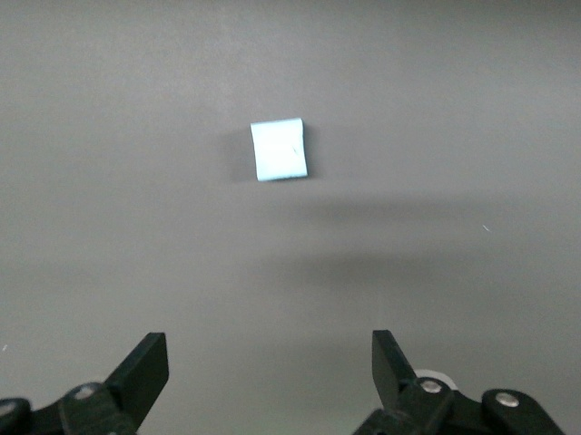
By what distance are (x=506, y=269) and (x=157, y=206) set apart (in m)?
0.492

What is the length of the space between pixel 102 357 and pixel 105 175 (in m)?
0.284

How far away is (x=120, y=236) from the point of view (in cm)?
48.4

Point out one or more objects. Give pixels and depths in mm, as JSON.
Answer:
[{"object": "cube", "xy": [280, 149], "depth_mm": 402}]

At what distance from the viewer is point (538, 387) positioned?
1.784 ft

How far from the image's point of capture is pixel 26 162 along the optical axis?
0.458 meters

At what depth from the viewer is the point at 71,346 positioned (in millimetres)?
532

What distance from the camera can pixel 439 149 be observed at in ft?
1.477

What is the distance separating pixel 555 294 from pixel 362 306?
27.8 cm

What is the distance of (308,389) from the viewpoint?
0.547m

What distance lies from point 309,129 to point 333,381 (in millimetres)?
380

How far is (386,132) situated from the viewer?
445 millimetres

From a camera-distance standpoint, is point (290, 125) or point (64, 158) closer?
point (290, 125)

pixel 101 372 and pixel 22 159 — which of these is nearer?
pixel 22 159

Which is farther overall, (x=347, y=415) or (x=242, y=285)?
(x=347, y=415)

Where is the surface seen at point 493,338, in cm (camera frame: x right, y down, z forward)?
(29.9, 17.6, 52.2)

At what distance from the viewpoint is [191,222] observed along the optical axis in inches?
18.85

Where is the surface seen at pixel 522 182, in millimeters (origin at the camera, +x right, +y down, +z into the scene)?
(302, -51, 461)
